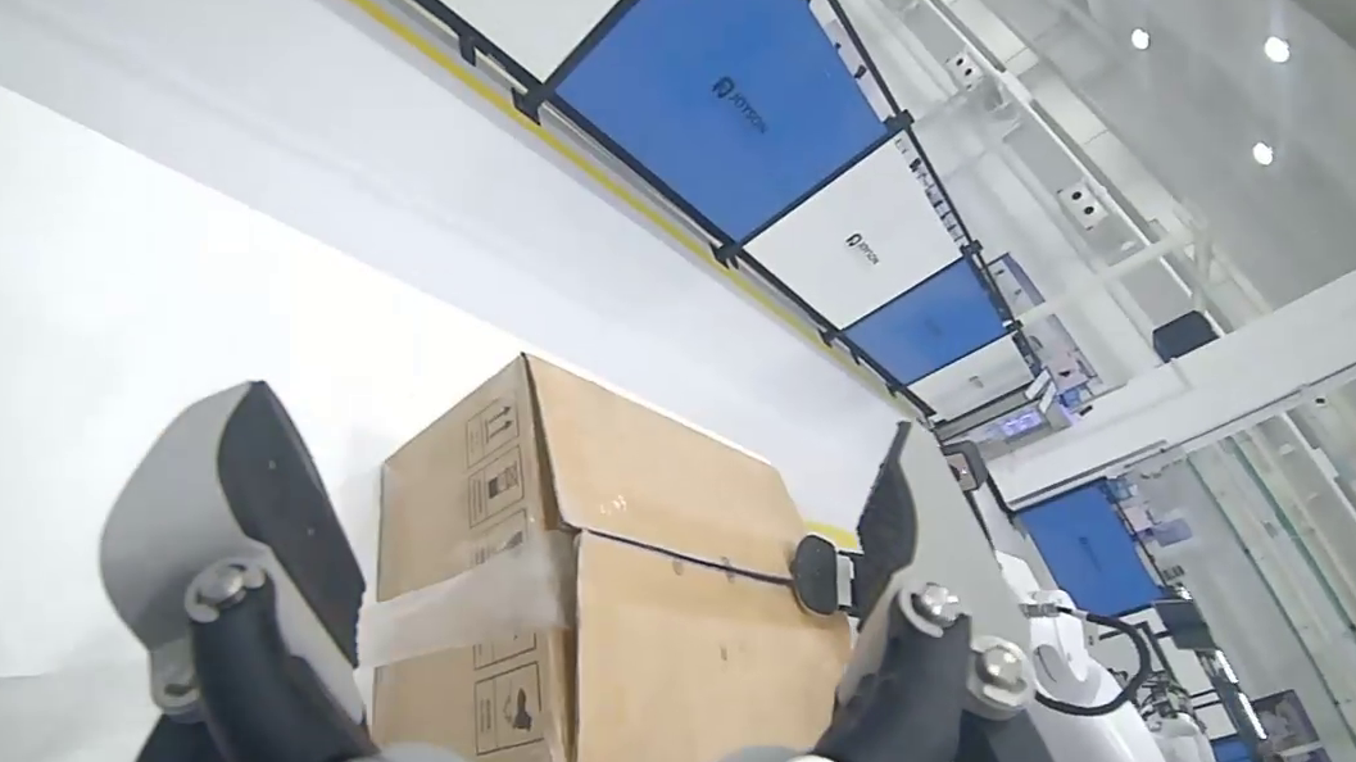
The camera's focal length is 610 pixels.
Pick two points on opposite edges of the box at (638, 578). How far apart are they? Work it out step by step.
Actual span ≈ 29.9 cm
Edges: (379, 566), (790, 586)
Span in pixels = sqrt((790 - 379)^2 + (586 - 566)^2) = 411 px
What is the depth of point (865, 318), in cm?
410.3
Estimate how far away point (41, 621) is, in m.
0.274
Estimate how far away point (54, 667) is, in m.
0.270
